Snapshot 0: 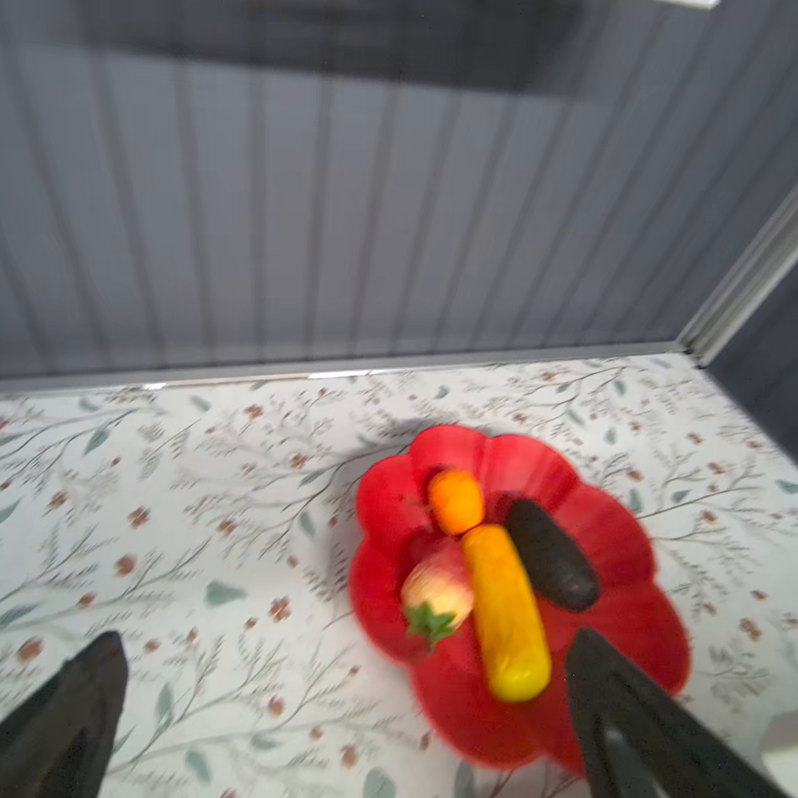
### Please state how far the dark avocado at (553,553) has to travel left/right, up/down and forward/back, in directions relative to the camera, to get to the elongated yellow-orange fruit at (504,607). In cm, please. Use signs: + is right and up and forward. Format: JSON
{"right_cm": -4.7, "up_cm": -2.9, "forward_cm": -2.6}

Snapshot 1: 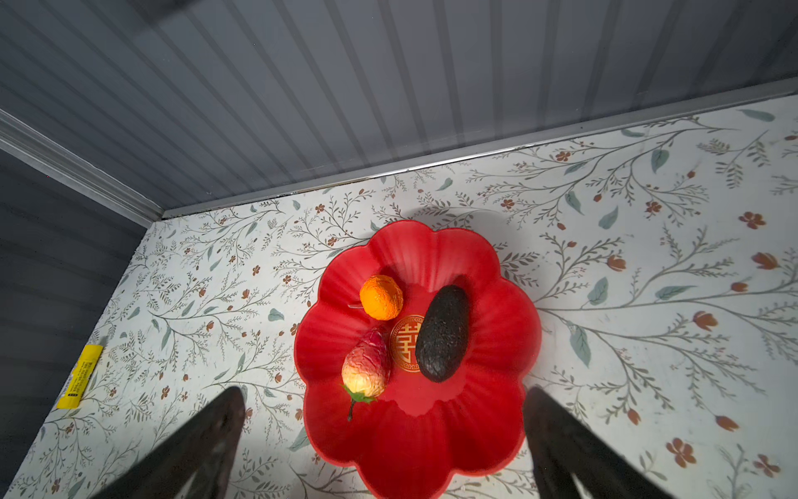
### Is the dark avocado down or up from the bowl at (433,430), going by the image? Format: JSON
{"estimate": "up"}

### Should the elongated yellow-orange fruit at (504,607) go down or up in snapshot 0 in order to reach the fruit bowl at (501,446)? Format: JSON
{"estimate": "up"}

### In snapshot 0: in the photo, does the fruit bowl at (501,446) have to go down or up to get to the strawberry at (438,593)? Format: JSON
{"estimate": "down"}

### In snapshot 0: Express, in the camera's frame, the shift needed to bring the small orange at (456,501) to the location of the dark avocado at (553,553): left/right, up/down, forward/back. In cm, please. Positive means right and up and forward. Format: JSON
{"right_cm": 7.0, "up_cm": -3.3, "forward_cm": -2.3}

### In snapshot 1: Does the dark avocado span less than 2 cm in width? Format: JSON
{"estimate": false}

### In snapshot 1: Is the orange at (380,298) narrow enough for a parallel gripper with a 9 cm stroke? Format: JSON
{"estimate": true}

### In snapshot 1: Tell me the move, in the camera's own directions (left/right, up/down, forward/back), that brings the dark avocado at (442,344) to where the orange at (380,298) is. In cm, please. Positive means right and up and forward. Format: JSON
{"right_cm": -5.9, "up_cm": 3.1, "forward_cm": 5.0}

